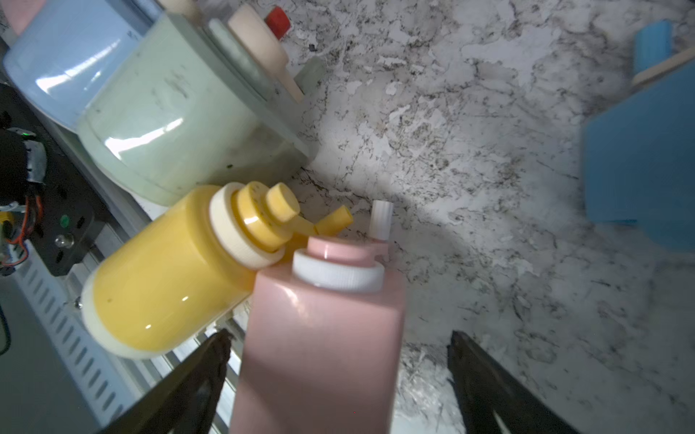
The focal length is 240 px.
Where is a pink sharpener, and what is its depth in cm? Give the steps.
Position in the image: (319, 357)
Opposite edges: (250, 310), (403, 329)
Size in the image = sqrt((403 - 250)**2 + (329 - 310)**2) = 154 px
Real size ~ 5.1 cm
Depth = focal length * real size / size in the image = 240 * 5.1 / 154 = 7.9 cm
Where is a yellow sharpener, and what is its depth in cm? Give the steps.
Position in the image: (161, 270)
Opposite edges: (172, 205), (241, 301)
Size in the image = sqrt((241 - 172)**2 + (301 - 205)**2) = 118 px
Real size ~ 4.1 cm
Depth = focal length * real size / size in the image = 240 * 4.1 / 118 = 8.3 cm
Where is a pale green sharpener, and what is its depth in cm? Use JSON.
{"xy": [169, 120], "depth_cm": 8.6}
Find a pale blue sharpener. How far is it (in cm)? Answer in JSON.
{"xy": [64, 56], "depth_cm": 10.2}
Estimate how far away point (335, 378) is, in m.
0.076
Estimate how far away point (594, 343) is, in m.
0.120
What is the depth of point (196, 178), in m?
0.101
